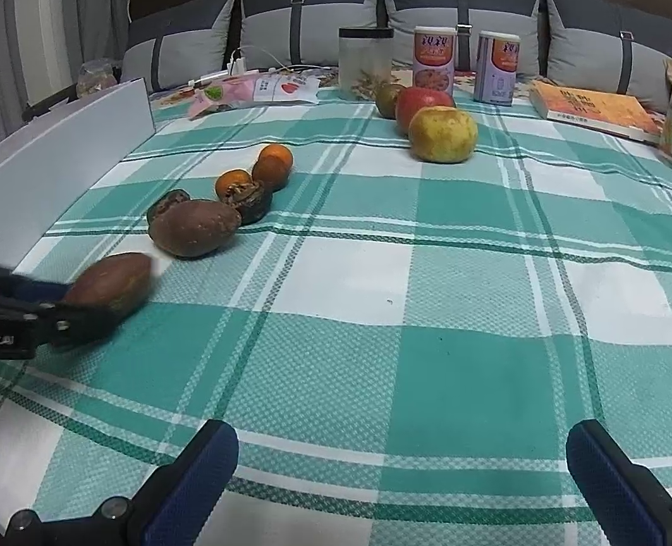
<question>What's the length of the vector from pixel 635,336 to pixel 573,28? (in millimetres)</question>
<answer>It's about 1386 mm.</answer>
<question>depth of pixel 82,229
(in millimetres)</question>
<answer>Close to 334 mm.</answer>
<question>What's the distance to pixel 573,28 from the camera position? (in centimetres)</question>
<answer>Roughly 98.6 cm from the viewpoint.</answer>
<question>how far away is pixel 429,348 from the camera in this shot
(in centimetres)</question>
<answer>Its depth is about 18.4 cm.</answer>
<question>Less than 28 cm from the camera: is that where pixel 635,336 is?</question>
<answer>Yes</answer>
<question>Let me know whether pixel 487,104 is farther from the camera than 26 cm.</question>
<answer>Yes</answer>
